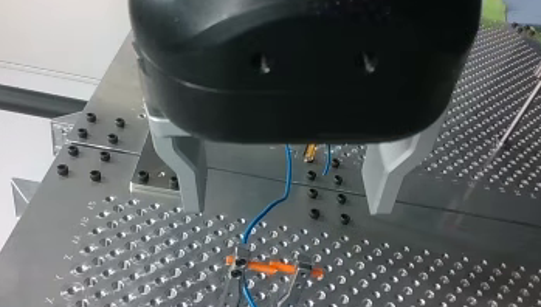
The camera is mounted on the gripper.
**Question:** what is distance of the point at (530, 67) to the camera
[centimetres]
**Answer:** 93.2 cm, roughly.

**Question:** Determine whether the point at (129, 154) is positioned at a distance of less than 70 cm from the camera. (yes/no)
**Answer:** yes

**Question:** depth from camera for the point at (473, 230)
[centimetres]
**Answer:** The camera is 49.8 cm from the point at (473, 230).

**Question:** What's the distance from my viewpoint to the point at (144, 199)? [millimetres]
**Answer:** It's about 426 mm away.

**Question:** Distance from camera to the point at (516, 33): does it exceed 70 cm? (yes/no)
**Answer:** yes

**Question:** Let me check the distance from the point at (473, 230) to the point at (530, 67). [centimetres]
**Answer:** ~57.4 cm

